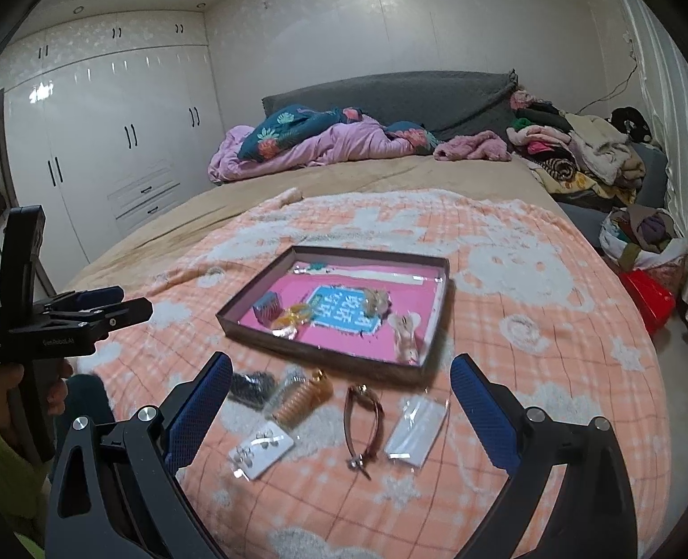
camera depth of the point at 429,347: 28.5cm
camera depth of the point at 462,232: 57.2cm
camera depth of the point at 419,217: 67.7cm
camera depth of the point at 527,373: 25.4cm
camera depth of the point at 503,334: 31.2cm
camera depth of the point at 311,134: 151.4cm
